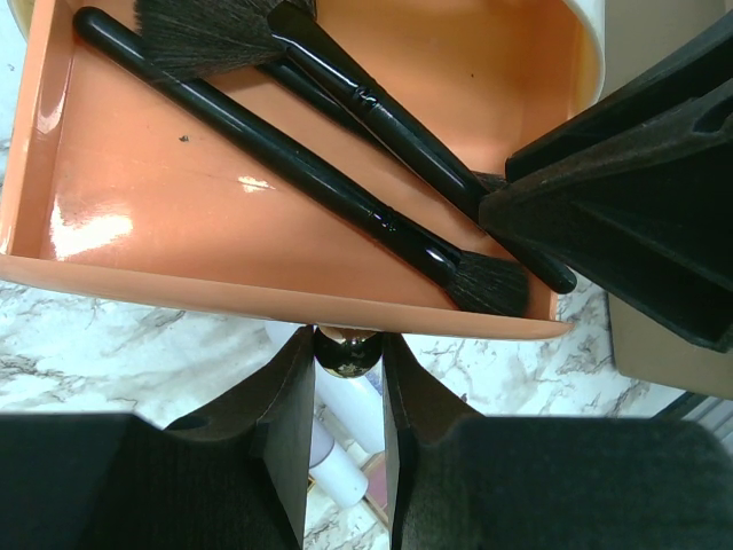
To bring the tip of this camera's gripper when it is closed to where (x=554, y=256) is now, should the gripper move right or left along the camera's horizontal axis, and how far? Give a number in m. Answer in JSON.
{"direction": "right", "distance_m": 0.067}

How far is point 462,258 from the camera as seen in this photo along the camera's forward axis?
0.189 metres

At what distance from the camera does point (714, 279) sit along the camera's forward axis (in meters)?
0.107

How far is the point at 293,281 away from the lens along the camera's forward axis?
167mm

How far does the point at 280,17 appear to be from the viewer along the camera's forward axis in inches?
5.65

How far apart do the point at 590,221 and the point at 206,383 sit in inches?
10.88

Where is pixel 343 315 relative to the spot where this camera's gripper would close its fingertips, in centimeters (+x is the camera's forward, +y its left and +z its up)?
(-4.4, 0.0, 1.1)

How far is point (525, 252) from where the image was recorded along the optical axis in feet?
0.589

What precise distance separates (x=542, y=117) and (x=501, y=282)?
7.8cm

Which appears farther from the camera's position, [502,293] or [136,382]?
[136,382]

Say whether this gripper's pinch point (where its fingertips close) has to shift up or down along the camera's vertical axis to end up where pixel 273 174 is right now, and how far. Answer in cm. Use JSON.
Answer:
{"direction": "up", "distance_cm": 5.7}

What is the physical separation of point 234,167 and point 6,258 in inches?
2.95

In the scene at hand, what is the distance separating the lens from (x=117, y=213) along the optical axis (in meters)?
0.141

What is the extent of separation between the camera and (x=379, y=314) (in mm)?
107

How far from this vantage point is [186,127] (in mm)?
149

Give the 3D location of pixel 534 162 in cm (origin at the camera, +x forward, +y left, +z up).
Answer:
(15.7, -5.8, 4.2)

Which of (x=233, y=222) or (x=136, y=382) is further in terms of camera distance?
(x=136, y=382)

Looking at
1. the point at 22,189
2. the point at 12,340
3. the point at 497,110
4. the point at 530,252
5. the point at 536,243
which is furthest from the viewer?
the point at 12,340

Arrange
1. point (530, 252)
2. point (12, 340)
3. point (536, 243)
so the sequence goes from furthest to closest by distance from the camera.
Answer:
point (12, 340)
point (530, 252)
point (536, 243)

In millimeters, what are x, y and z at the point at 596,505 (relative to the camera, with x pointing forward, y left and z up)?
(30, -15, -15)

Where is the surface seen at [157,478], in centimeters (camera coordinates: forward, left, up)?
(4.2, 2.0, -1.9)

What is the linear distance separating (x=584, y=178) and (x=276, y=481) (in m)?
0.104

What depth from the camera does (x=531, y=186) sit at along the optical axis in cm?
13.3

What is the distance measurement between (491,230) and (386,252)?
44mm

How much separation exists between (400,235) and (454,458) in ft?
0.453

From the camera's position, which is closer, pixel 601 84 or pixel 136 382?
pixel 601 84

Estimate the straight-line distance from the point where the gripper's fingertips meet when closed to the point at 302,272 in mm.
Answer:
34
